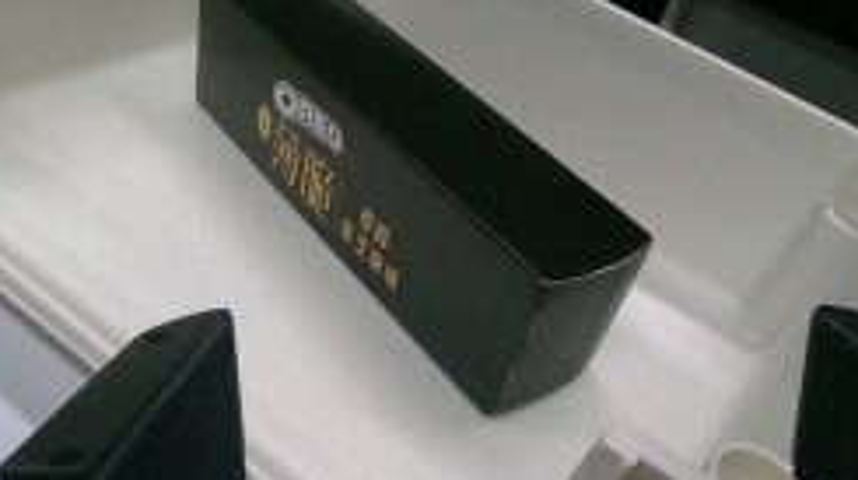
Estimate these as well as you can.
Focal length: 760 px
Query: Ignore everything else; how wide is the long black Oreo box?
Result: 6.9 centimeters.
Query: Please report the distance between the lens and the long black Oreo box.
Result: 20.2 centimeters.
